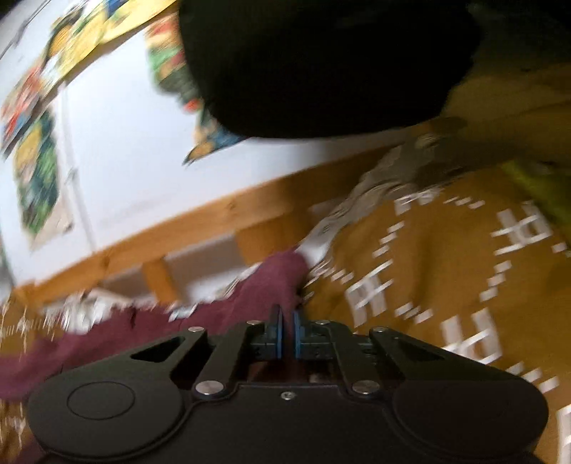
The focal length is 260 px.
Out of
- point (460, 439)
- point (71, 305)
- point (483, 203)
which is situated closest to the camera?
point (460, 439)

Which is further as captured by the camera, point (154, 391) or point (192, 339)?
point (192, 339)

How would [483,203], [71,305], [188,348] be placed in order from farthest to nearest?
1. [71,305]
2. [483,203]
3. [188,348]

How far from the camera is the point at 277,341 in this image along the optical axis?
9.3cm

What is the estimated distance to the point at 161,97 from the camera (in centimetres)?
43.5

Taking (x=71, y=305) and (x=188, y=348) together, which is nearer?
(x=188, y=348)

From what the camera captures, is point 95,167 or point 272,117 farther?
point 95,167

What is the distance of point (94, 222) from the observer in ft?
1.603

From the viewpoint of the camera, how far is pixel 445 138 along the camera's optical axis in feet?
0.762

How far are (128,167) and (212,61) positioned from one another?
0.413 m

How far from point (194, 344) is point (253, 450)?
1.80 inches

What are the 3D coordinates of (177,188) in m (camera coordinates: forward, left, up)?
(0.469, 0.215, 0.106)

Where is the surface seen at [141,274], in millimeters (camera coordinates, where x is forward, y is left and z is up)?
(450, 283, -59)

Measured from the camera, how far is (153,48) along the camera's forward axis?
408 millimetres

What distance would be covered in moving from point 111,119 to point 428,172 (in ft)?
1.990

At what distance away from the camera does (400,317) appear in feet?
0.411

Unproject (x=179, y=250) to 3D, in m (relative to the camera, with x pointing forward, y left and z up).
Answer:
(0.441, 0.195, -0.012)

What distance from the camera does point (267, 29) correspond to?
13.0 centimetres

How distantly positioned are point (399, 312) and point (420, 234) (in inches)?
1.83

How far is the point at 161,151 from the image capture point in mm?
457

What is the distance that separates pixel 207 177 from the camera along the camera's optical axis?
46.4 centimetres

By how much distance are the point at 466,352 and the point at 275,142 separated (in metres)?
0.436

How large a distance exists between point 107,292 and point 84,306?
0.200 ft
